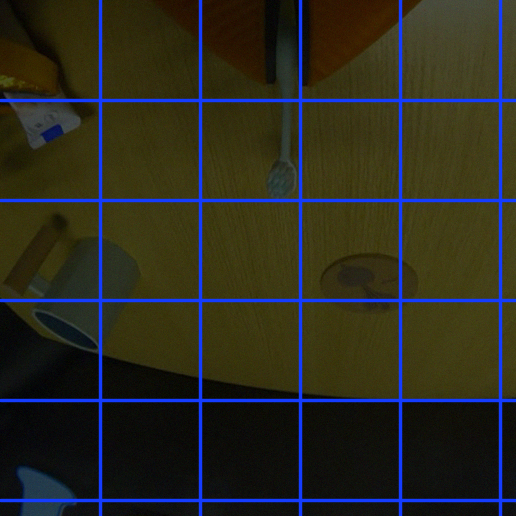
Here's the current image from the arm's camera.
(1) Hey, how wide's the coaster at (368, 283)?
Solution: 0.080 m
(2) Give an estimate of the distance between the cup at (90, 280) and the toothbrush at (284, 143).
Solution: 0.216 m
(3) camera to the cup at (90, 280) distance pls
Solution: 0.272 m
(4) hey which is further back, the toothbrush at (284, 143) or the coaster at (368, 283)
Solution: the coaster
